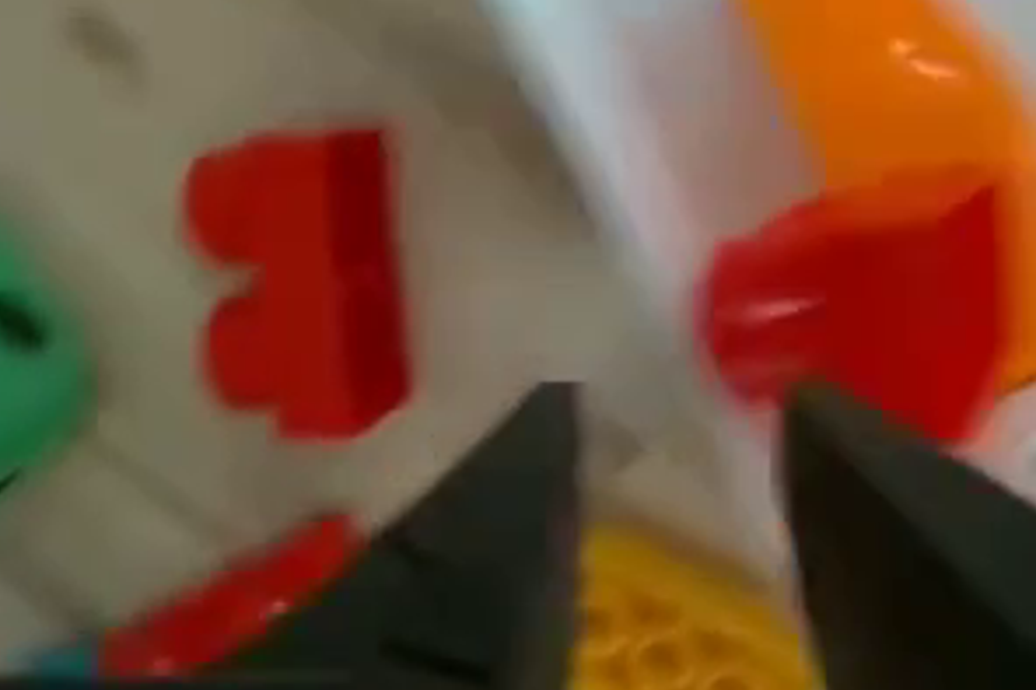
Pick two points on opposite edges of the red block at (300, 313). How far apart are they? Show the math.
True span ≈ 6.1 cm
Edge pixels: (282, 133), (313, 436)
Span in pixels = √((313 - 282)² + (436 - 133)²) = 305 px
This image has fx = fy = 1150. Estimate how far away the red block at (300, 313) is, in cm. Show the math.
Depth = focal length · true span / span in pixels = 1150 · 6.1 / 305 = 23.0 cm
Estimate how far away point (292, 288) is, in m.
0.230
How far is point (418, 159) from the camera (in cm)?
25.5
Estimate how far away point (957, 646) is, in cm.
6.9
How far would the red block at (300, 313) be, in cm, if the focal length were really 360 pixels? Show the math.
Depth = focal length · true span / span in pixels = 360 · 6.1 / 305 = 7.2 cm
